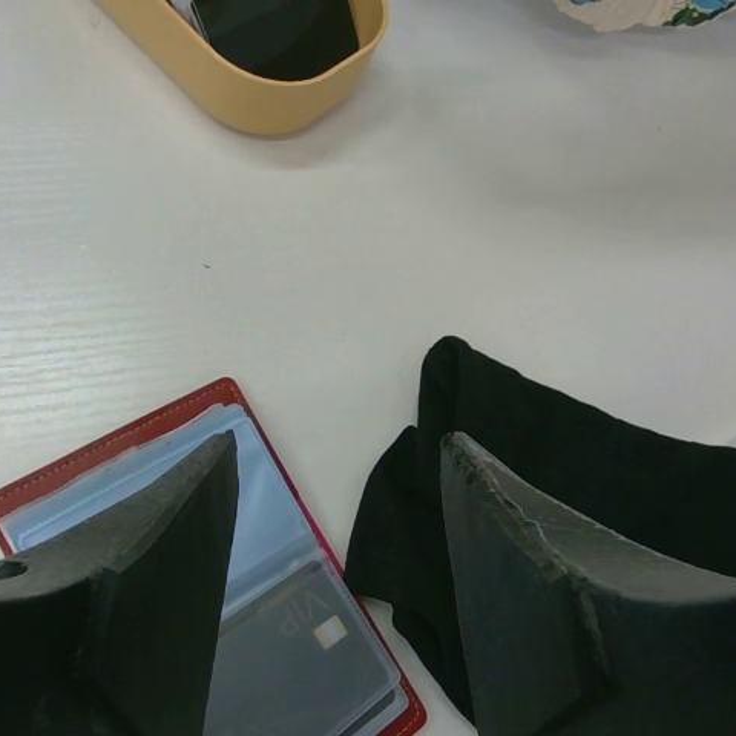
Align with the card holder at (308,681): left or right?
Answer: left
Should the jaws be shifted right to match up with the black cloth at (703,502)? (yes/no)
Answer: yes
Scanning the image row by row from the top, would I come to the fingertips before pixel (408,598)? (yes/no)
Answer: yes
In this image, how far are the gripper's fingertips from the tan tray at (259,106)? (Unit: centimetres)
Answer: 20.1 cm
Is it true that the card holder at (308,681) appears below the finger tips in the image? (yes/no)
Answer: yes
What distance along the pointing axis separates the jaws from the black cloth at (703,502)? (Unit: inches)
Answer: 2.3 in
